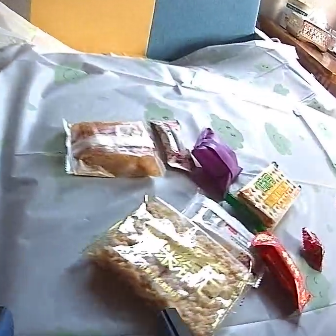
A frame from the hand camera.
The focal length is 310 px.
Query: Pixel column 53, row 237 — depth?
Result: 20.6 centimetres.
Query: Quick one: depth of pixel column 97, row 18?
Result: 86.5 centimetres.
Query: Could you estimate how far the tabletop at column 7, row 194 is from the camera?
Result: 22.1 centimetres.
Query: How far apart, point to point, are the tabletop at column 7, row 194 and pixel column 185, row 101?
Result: 27.4 centimetres.
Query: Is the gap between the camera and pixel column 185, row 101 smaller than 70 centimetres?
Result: Yes.
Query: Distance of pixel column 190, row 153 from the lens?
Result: 31.6 centimetres.
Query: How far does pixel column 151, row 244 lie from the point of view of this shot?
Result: 20.7 centimetres.
